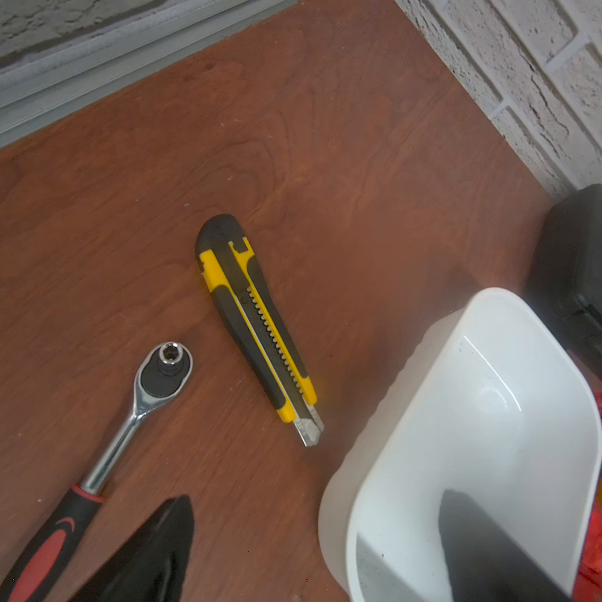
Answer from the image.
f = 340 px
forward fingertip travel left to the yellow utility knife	6 inches.
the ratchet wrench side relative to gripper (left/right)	Left.
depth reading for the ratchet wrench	8 inches.
